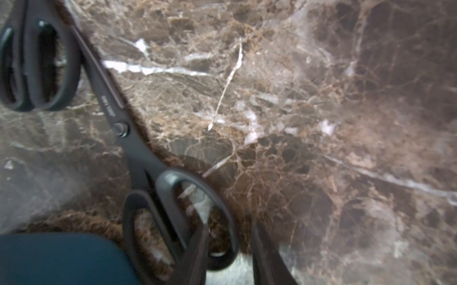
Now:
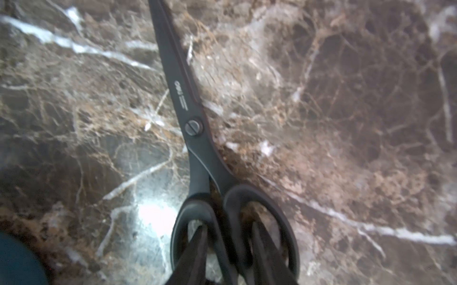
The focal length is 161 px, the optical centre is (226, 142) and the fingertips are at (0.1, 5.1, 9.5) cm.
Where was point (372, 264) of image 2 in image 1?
out of view
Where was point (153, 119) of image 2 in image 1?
[214, 118]
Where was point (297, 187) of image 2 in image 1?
[367, 162]
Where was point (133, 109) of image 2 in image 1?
[196, 113]
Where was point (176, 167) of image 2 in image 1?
[239, 159]
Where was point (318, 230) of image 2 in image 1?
[399, 205]
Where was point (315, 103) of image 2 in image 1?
[371, 73]
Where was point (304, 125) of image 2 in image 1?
[363, 97]
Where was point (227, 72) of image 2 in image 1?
[277, 62]
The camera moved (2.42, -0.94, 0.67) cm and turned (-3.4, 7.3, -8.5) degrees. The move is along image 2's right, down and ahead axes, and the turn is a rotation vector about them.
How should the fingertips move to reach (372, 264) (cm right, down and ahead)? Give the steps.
Match in image 1: out of view, so can't triangulate
Estimated depth ≈ 10.1 cm
Right of the camera ≈ 9.2 cm
Down from the camera ≈ 7.2 cm
Offset = (right, down, depth) - fingertips = (9.2, 7.2, 10.1) - (0.1, 5.1, 9.5) = (9.1, 2.1, 0.6) cm
Is that point where the fingertips would close? no
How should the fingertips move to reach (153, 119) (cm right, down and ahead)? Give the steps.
Match in image 1: (214, 118)
Lens distortion: small
Without the rotation = (214, 118) rotated by (3.4, -7.3, 8.5) degrees = (197, 105)
Shift in x = 197 - 153 = 44 px
Pixels from centre = 197 - 226 = -29 px
Depth = (focal length × move right - pixels from centre × move ahead) / shift = (161 × 2.42 - (-29) × 0.67) / 44 = (389.62 - (-19.43)) / 44 = 409.05 / 44 = 9.3 cm
Right of the camera = (x - centre x) × depth / focal length = (153 - 226) × 9.3 / 161 = -4.2 cm
Down from the camera = (y - centre y) × depth / focal length = (119 - 142) × 9.3 / 161 = -1.3 cm
Offset = (right, down, depth) - fingertips = (-4.2, -1.3, 9.3) - (0.1, 5.1, 9.5) = (-4.3, -6.4, -0.2) cm
Is that point where the fingertips would close? no
